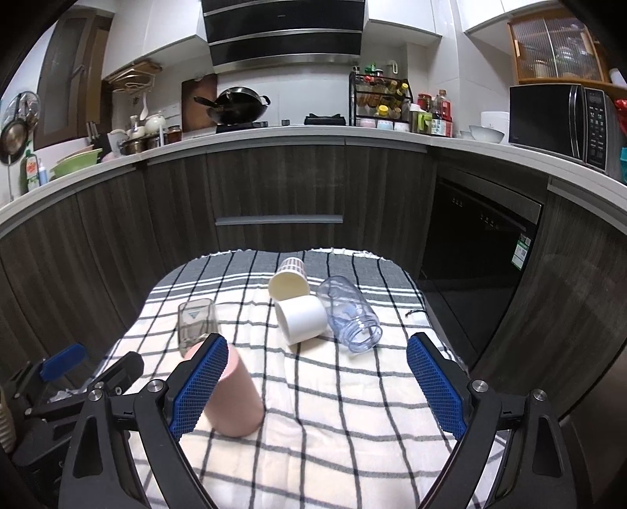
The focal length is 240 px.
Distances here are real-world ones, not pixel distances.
The direct distance between the spot at (356, 465) and the spot at (442, 195) works out to 978 millimeters.
The direct distance between the spot at (411, 175) and the spot at (484, 230) works out to 451 millimeters.
The direct distance between the spot at (346, 438) and the spot at (354, 403) works out to 52 millimeters.
Between the spot at (346, 438) and the spot at (411, 175), the object deeper in the scene is the spot at (411, 175).
